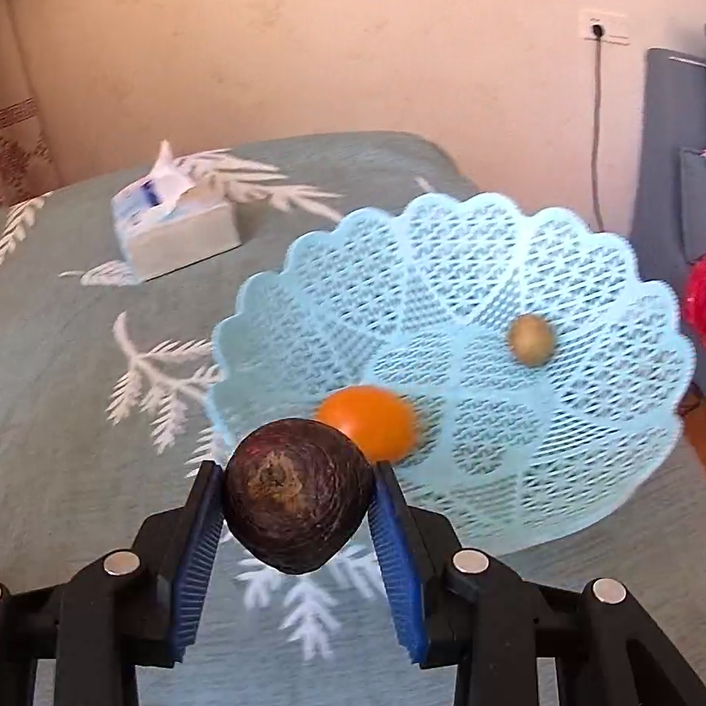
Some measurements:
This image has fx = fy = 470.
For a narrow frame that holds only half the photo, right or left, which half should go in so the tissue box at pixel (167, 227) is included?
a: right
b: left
b
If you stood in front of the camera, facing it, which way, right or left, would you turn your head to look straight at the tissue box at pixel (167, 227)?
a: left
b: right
b
